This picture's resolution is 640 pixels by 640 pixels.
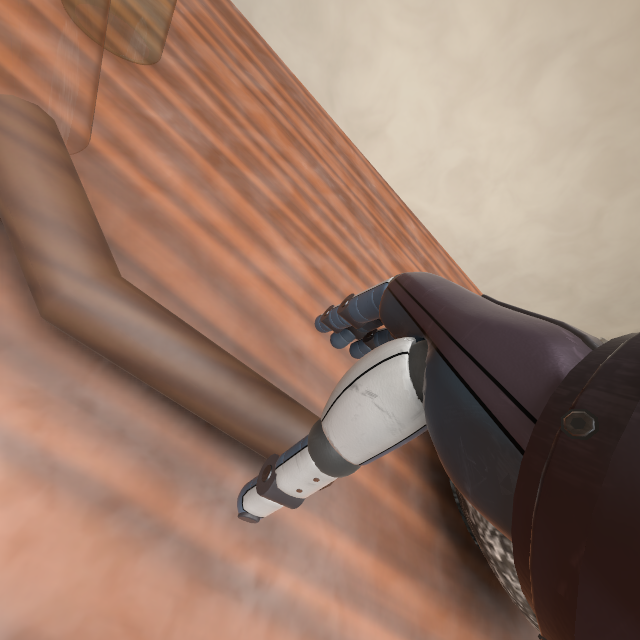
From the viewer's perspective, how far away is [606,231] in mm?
2498

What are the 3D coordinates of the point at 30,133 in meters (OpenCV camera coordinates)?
(-0.162, -0.104, 0.169)

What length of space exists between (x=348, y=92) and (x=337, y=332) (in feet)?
9.479

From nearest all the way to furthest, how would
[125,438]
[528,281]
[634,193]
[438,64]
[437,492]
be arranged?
[125,438] < [437,492] < [438,64] < [634,193] < [528,281]

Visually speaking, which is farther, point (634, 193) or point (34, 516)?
point (634, 193)

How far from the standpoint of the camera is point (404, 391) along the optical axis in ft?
0.240

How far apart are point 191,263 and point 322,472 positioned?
21.3 cm

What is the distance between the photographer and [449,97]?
2.238 metres

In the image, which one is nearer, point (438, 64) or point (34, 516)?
point (34, 516)

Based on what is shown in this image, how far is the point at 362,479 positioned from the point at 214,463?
0.138m

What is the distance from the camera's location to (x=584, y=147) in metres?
2.194

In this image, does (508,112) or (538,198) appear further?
(538,198)

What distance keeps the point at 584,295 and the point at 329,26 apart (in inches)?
125.79

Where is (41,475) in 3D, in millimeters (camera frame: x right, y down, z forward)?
(-137, 76, 148)

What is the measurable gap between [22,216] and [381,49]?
9.304 ft

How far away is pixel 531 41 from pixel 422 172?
0.971m

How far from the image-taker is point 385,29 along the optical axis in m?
2.101

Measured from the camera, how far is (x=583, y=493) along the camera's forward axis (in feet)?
0.113

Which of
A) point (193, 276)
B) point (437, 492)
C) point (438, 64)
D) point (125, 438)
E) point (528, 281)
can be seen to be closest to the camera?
point (125, 438)

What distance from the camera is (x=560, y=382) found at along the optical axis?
49mm

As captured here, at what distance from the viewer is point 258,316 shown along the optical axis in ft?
0.894

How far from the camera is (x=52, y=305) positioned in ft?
0.495

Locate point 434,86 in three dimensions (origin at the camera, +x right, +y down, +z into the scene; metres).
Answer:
(0.844, -1.721, 2.222)
